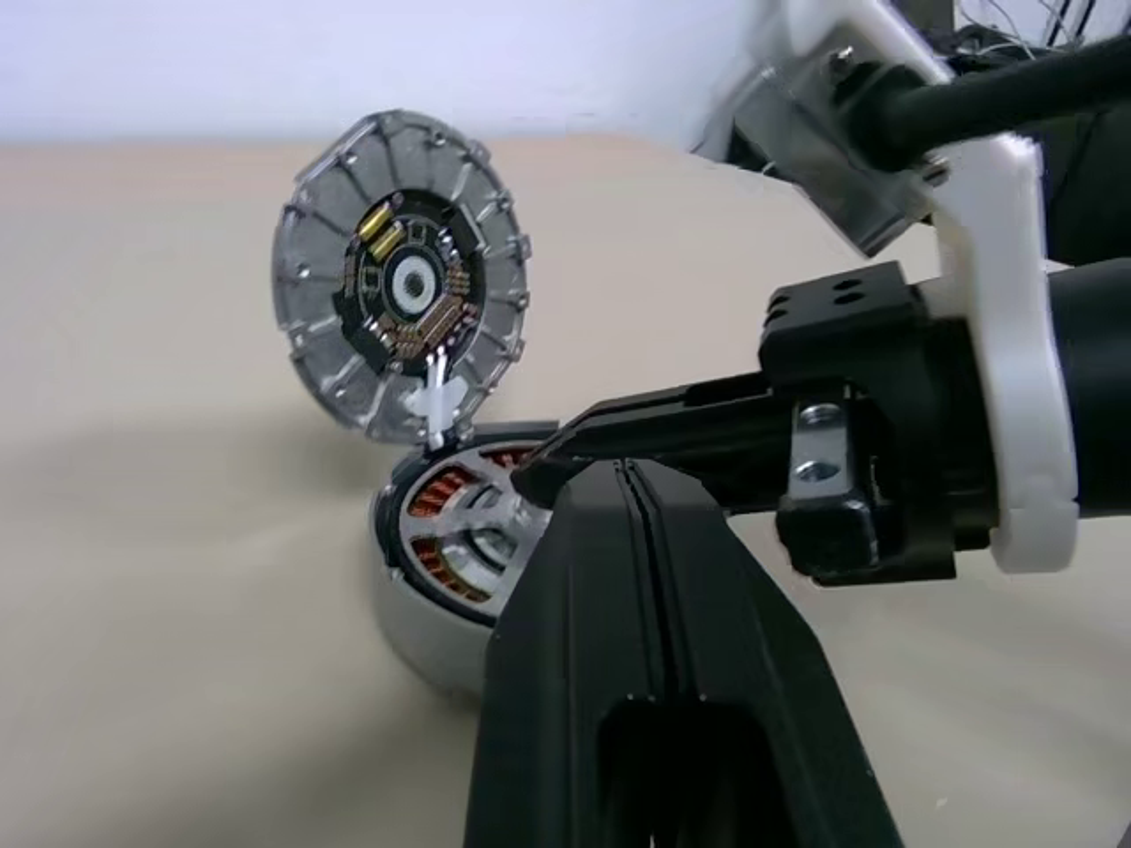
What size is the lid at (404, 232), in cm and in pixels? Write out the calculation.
Real size ≈ 9.1 cm
Edges: (382, 440), (418, 115)
Apparent size = sqrt((418 - 382)^2 + (440 - 115)^2) = 327 px
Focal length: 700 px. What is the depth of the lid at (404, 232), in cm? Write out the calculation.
Depth = focal length * real size / apparent size = 700 * 9.1 / 327 = 19.5 cm
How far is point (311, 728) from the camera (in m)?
0.158
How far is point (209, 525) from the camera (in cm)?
21.5
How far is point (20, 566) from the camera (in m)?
0.193
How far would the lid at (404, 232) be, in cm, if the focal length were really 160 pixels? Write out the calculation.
Depth = focal length * real size / apparent size = 160 * 9.1 / 327 = 4.5 cm
